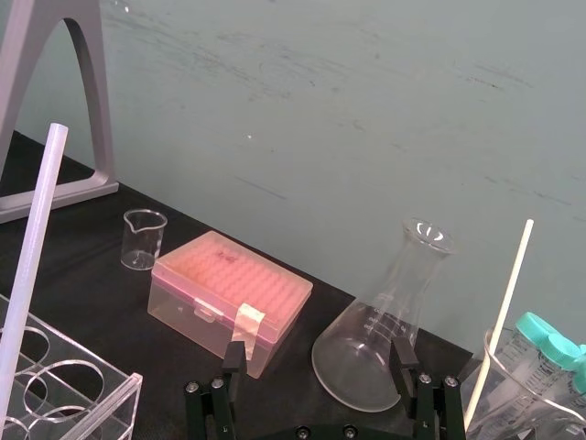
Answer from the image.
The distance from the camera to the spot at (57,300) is 28.8cm.
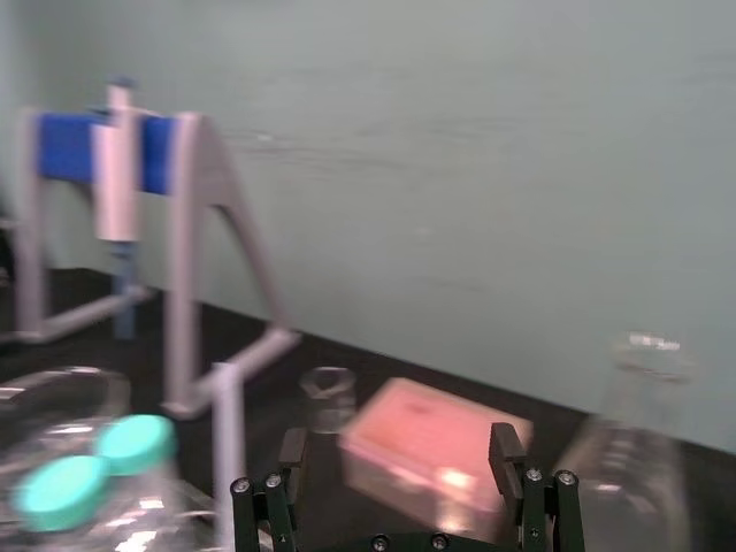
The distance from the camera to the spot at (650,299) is 59.9cm.
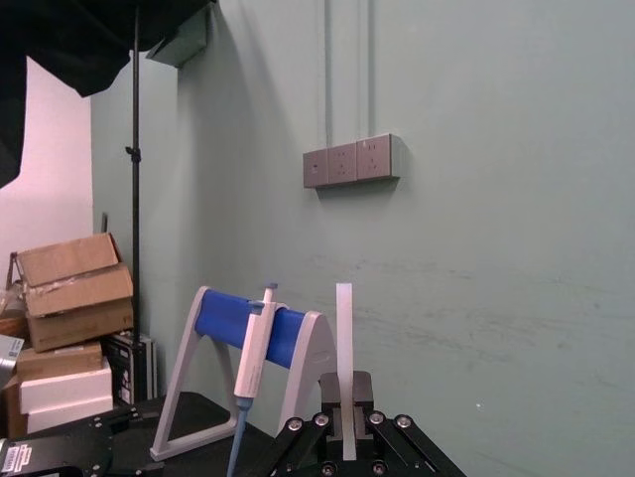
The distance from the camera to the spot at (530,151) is 63.4cm.
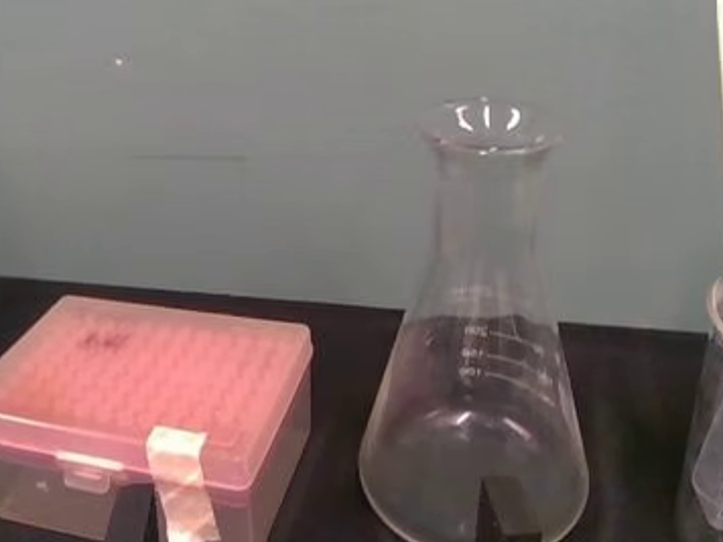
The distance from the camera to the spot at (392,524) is 29.6cm.
